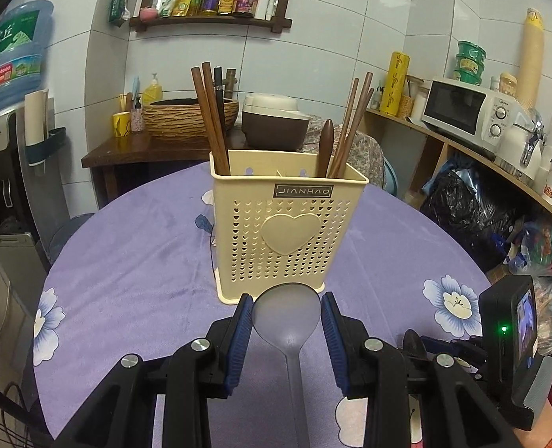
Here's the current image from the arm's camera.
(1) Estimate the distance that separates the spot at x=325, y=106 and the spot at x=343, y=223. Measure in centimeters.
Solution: 115.8 cm
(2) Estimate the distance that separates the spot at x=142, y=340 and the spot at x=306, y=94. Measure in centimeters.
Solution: 125.4 cm
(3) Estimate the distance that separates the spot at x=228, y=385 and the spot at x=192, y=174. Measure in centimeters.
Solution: 52.2 cm
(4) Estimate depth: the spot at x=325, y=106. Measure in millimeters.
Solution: 1183 mm
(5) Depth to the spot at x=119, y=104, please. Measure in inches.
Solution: 34.2 in
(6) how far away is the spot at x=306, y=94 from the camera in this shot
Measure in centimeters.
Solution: 112.6 cm
